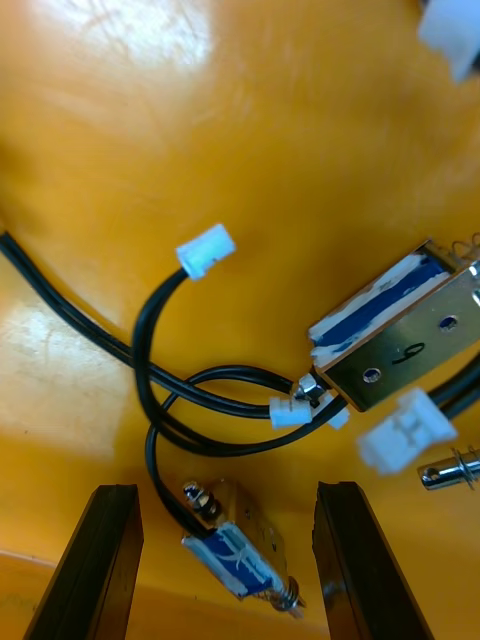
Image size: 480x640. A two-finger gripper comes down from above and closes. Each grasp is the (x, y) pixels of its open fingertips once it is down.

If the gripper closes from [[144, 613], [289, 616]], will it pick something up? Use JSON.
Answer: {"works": false, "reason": "misses"}

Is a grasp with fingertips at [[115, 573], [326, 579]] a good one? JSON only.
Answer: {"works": false, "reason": "slips"}

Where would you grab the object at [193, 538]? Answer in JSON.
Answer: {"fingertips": [[98, 501], [338, 508]]}

